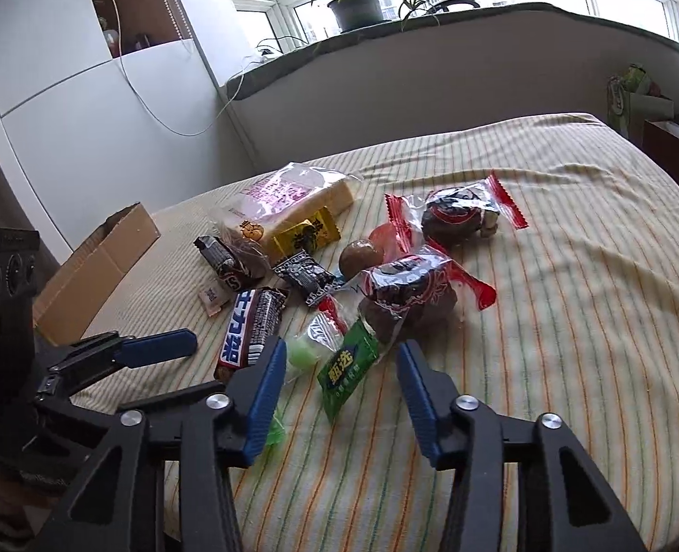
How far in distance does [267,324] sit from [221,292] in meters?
0.080

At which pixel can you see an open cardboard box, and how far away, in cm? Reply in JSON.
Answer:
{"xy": [99, 268], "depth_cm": 30.1}

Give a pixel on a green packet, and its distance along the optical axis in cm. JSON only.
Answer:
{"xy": [348, 365], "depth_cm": 11.6}

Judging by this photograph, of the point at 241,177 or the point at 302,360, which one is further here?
the point at 241,177

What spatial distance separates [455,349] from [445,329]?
12 millimetres

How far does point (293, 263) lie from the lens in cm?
20.5

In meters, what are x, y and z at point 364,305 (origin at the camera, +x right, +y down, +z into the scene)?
(0.011, 0.013, 0.133)

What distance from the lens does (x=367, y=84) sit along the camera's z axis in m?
0.631

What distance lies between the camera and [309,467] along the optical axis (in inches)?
4.26

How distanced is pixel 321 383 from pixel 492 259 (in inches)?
4.60

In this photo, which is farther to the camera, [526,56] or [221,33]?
[221,33]

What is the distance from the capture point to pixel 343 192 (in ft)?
0.823

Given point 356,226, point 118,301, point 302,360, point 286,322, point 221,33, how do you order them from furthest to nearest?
point 221,33 → point 118,301 → point 356,226 → point 286,322 → point 302,360

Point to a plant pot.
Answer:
(354, 9)

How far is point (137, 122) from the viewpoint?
19.46 inches

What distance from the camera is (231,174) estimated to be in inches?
31.75

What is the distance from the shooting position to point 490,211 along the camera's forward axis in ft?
0.535

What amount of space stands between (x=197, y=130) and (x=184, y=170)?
133 millimetres

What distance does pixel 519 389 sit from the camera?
4.00 inches

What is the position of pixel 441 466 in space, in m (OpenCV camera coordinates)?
(0.027, 0.050, 0.064)
